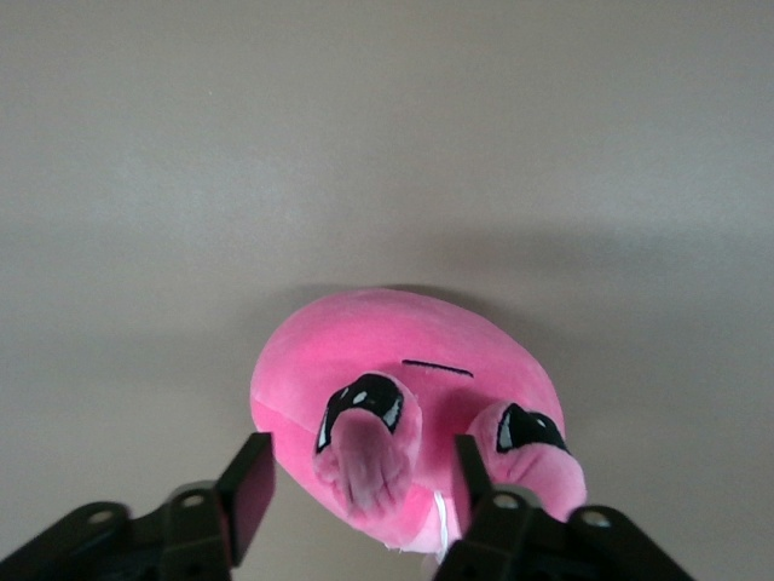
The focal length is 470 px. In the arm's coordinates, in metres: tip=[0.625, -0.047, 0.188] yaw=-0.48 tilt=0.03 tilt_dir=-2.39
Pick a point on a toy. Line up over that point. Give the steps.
Toy: pixel (369, 380)
Spot straight below the gripper: (364, 449)
Offset right in the image ≈ 0.002 m
Offset up in the image ≈ 0.022 m
Image right, in the arm's axes = (cos(yaw), sin(yaw)) = (cos(-0.48), sin(-0.48)) = (0.887, -0.462)
Image up, in the arm's axes = (-sin(yaw), cos(yaw)) = (0.462, 0.887)
Move = offset right · image right + offset up · image up = 0.002 · (0.887, -0.462) + 0.022 · (0.462, 0.887) = (0.012, 0.019) m
Target = tip + move = (0.625, -0.047) + (0.012, 0.019) = (0.637, -0.028) m
Length of the move = √(0.012² + 0.019²) = 0.022 m
Lined up to begin with (within 0.02 m)? 0.022 ≥ 0.02, so no
